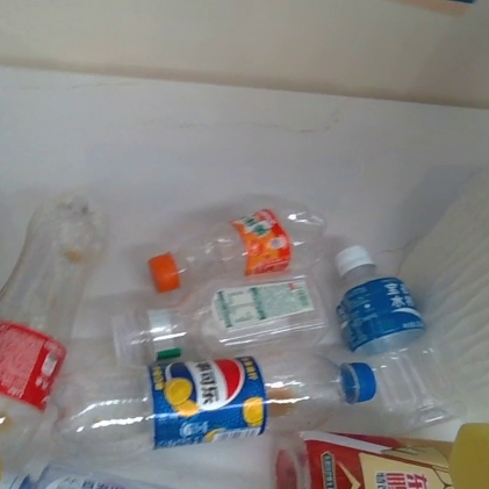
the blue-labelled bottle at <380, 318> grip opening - 5.9 centimetres.
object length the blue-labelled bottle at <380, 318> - 9.4 centimetres.
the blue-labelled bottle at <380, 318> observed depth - 35.9 centimetres.
